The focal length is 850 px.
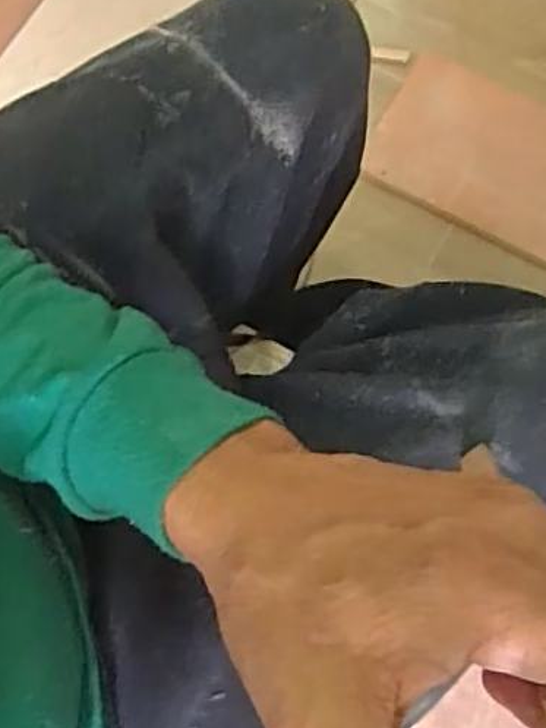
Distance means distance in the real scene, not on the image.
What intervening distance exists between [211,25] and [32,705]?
1.207 ft

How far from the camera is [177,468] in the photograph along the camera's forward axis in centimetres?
27.6

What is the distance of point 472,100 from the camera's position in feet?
3.399

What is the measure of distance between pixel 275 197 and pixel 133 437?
0.845 ft

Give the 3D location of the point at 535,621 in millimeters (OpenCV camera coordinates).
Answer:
(61, 60, 206)

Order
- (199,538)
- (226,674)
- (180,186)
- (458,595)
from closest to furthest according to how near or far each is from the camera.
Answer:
1. (458,595)
2. (199,538)
3. (226,674)
4. (180,186)

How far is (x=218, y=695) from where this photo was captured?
1.344 ft

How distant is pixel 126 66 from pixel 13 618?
310mm

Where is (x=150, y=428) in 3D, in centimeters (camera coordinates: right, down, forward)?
(-4.1, 2.1, 28.4)

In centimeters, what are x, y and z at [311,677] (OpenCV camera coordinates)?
(0.9, 7.9, 22.1)

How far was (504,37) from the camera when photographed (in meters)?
1.044

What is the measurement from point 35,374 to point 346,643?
153 millimetres

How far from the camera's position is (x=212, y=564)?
0.852ft

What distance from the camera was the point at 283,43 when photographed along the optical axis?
49.5 cm

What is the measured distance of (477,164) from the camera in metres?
1.003

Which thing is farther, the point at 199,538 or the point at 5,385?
the point at 5,385

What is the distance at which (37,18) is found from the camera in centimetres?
111.0

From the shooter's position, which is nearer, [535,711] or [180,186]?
[535,711]

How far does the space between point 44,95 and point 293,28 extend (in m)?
0.153

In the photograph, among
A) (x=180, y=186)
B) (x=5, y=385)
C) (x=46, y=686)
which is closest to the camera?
(x=5, y=385)

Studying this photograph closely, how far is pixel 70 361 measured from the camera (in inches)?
11.97
